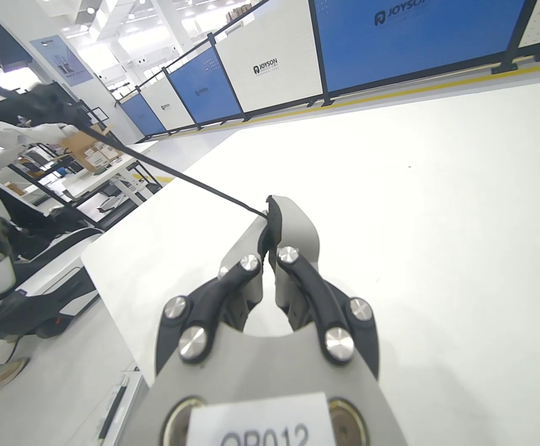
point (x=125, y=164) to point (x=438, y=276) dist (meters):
1.659
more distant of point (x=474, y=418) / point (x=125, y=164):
point (x=125, y=164)
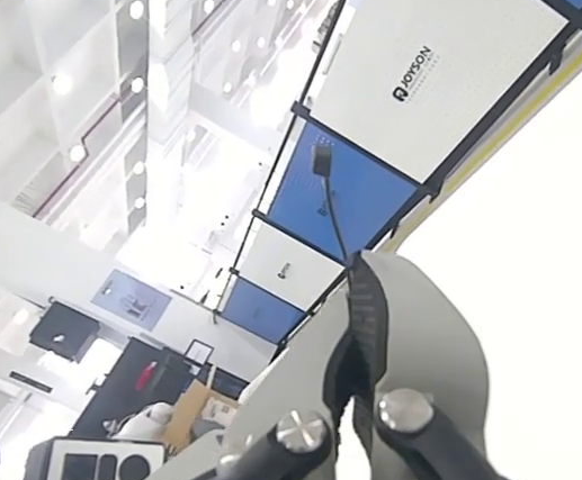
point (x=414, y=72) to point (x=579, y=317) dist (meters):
2.780
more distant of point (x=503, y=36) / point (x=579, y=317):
point (x=503, y=36)
